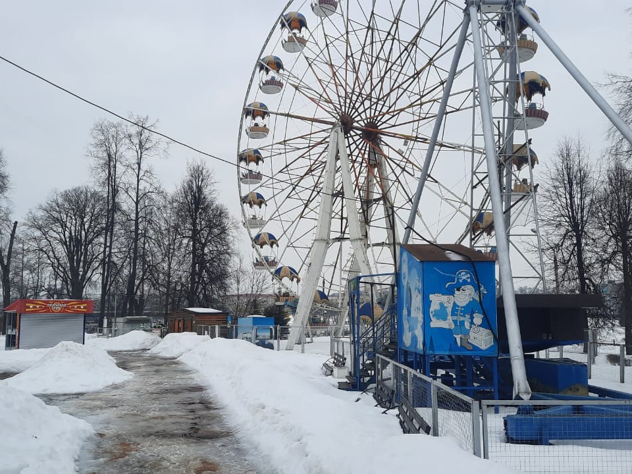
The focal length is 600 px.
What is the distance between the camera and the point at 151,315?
222ft

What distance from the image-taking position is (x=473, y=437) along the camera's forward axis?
20.6 feet

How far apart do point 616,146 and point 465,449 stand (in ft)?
51.2

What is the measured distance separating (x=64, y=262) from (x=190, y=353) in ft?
92.7

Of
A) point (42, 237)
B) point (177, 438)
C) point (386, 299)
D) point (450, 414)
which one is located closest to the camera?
point (450, 414)

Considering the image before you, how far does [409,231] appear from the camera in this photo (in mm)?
16037

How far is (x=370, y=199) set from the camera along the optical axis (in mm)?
29259

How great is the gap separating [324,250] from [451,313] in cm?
1570

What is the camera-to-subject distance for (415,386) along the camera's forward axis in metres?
9.08

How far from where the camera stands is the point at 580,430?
827 centimetres

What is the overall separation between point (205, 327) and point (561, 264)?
20755 mm

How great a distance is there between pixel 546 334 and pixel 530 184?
4727mm

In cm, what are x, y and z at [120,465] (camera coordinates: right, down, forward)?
(-265, 309, 812)

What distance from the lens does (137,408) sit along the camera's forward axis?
42.4 feet

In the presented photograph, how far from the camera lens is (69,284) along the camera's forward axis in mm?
52384

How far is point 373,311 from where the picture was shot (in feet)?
56.1

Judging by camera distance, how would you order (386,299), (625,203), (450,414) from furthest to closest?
1. (625,203)
2. (386,299)
3. (450,414)

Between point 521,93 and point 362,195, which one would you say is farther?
point 362,195

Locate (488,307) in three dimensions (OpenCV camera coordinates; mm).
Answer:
(3416, 1391, 11980)

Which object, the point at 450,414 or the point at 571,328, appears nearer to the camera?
the point at 450,414

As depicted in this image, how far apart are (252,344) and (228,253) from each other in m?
19.4

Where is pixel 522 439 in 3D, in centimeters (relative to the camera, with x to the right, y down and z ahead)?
(273, 267, 798)

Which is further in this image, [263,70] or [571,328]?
[263,70]
